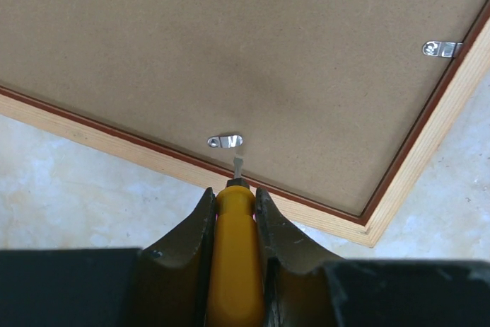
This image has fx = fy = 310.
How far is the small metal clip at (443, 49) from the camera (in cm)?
16.8
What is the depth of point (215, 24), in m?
0.179
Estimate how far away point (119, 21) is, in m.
0.184
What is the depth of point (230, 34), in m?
0.180
